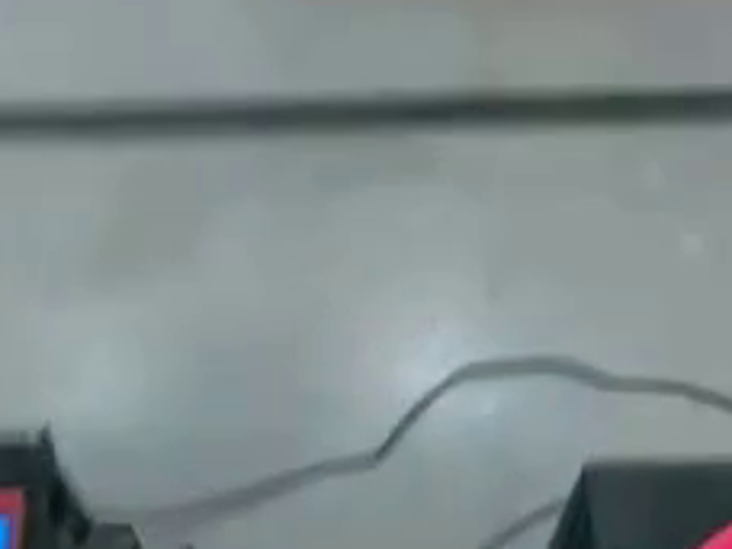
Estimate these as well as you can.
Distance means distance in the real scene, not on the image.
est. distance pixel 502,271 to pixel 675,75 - 524 millimetres
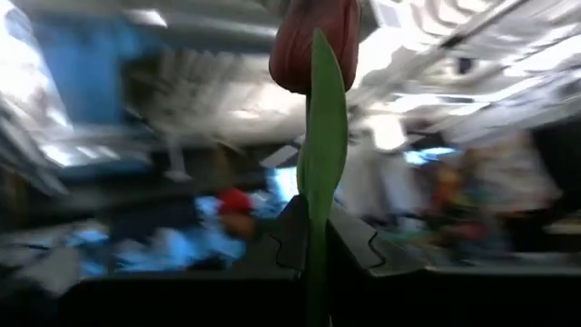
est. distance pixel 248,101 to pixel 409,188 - 3242 millimetres
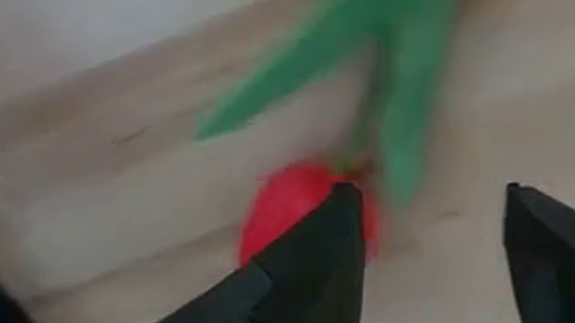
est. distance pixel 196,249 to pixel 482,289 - 99 millimetres
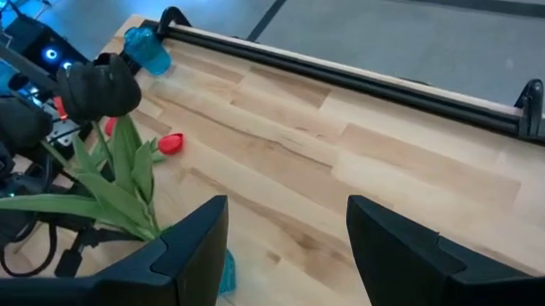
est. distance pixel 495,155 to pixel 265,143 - 314 millimetres
